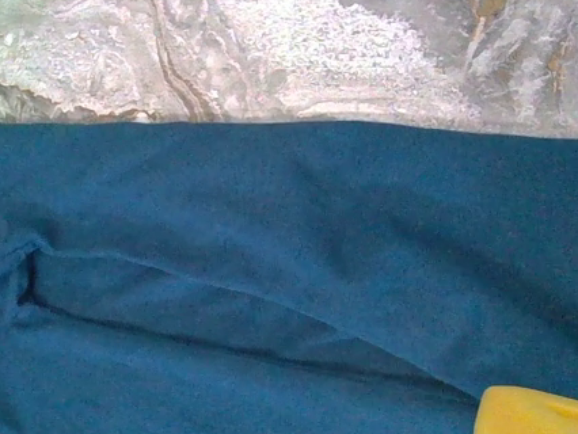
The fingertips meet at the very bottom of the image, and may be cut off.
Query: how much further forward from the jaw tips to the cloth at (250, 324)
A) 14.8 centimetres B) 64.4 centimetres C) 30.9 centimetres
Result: A)
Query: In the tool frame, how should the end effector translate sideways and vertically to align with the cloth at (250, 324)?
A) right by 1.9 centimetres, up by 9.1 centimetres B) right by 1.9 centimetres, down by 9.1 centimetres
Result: B)
